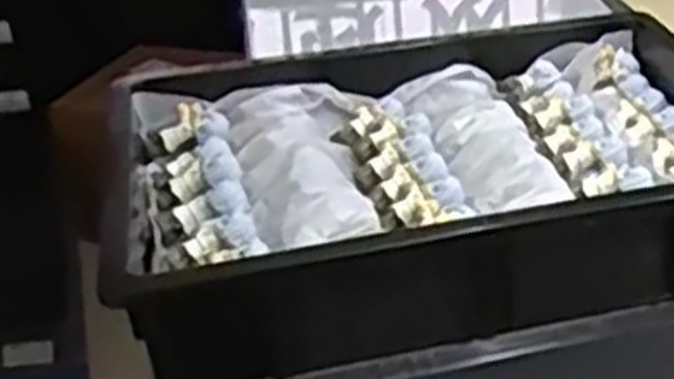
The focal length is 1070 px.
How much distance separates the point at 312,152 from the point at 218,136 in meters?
0.101

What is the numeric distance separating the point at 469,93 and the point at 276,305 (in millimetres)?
292

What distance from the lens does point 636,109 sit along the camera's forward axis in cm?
79.2

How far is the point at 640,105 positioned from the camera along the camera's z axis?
0.795 meters

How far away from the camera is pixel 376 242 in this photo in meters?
0.601

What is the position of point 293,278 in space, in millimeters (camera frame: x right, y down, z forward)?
(-23, 49, 601)

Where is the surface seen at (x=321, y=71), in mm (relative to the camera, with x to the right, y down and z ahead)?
(-12, -96, 887)

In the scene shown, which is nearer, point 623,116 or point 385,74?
point 623,116

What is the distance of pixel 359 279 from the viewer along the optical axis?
0.612 m

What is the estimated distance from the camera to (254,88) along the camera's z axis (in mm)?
883

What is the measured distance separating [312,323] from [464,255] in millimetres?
98

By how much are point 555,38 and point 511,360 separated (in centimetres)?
43.4

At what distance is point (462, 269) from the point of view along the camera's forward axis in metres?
0.618

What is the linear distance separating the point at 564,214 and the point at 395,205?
0.144 m

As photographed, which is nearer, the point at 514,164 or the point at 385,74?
the point at 514,164

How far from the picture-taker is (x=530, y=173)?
0.706 metres

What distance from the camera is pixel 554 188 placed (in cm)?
68.2

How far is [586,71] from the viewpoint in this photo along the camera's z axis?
84.1 centimetres

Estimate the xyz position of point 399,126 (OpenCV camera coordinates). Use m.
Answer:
(0.047, -0.047, 0.808)

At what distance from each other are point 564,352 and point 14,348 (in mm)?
1880
